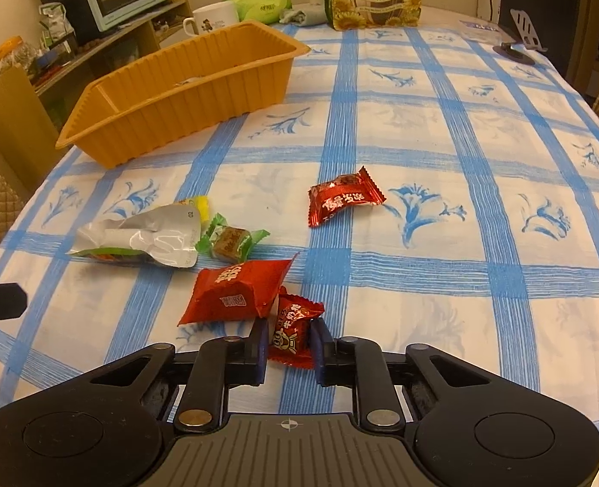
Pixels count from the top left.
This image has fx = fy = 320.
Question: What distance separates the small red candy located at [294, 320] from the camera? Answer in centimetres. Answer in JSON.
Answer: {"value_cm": 13.7}

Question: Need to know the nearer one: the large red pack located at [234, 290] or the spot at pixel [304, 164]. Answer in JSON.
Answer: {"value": "large red pack located at [234, 290]"}

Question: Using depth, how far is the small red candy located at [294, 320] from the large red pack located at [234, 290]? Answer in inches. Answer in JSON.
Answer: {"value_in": 1.7}

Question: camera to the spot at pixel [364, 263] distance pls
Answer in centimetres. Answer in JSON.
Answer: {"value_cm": 19.7}

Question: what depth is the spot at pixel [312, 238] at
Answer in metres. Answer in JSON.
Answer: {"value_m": 0.213}

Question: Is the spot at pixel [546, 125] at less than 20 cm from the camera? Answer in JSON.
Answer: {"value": false}

